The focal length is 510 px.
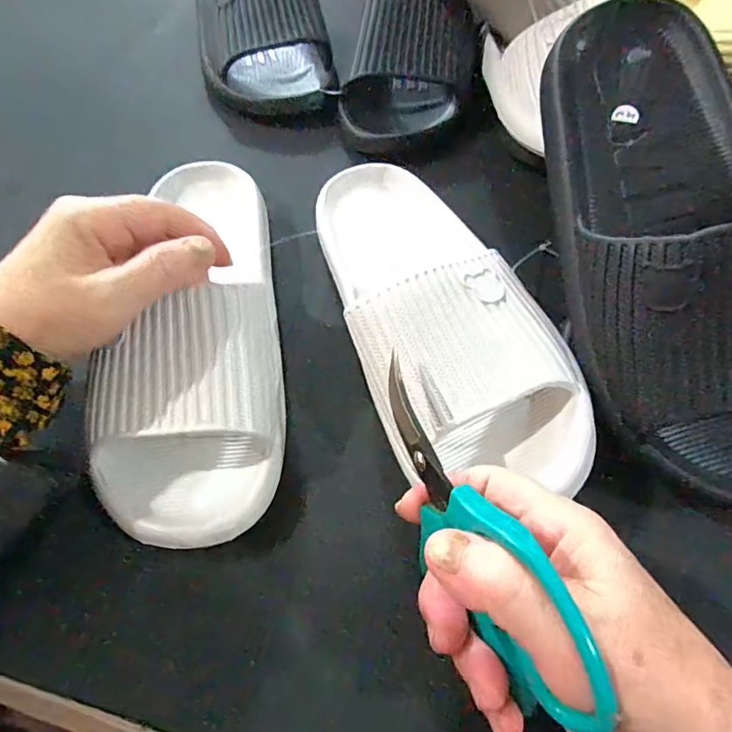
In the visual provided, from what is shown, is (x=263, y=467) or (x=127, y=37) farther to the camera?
(x=127, y=37)

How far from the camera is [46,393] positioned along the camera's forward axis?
0.234 meters

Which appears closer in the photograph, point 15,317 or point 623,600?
point 623,600

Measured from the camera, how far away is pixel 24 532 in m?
0.250

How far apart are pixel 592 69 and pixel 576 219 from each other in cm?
8.9

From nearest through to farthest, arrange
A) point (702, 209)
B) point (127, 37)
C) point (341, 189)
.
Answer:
point (702, 209) < point (341, 189) < point (127, 37)

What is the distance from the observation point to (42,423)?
241 millimetres

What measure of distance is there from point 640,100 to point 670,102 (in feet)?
0.047

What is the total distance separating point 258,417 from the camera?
0.255 meters

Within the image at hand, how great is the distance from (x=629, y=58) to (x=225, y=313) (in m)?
0.254

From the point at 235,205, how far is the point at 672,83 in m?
0.266

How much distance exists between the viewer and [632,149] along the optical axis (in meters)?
0.268

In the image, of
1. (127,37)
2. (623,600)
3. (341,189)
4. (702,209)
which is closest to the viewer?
(623,600)

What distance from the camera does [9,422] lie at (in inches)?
8.92

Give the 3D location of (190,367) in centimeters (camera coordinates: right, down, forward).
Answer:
(-8.6, 0.1, 24.8)

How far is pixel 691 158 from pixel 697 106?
28 mm

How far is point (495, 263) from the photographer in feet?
0.913

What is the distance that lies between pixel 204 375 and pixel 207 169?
19.3cm

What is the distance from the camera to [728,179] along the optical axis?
0.250 meters

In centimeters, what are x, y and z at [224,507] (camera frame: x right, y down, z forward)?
(-7.0, 7.0, 25.0)

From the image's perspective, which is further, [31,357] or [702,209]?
[702,209]

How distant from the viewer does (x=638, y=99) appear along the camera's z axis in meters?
0.271

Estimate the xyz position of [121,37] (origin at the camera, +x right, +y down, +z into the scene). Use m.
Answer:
(-0.420, -0.564, 0.870)
